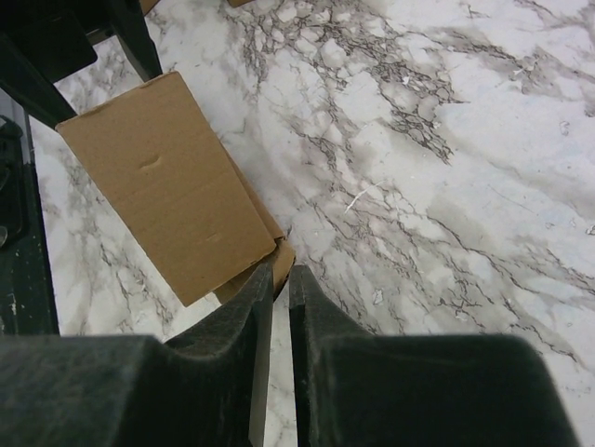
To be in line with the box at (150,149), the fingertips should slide 5.4 centimeters to the left.
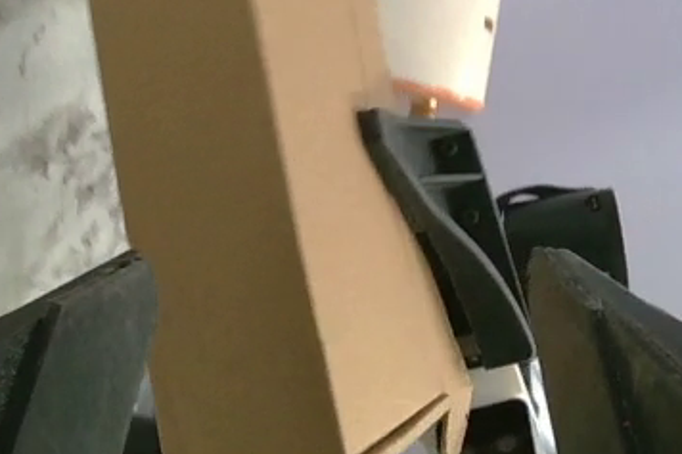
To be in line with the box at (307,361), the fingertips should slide 0.9 centimeters to the left.
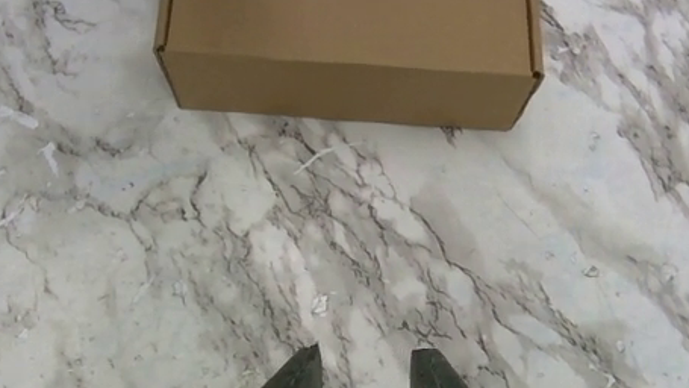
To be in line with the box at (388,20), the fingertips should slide 0.7 centimeters to the right.
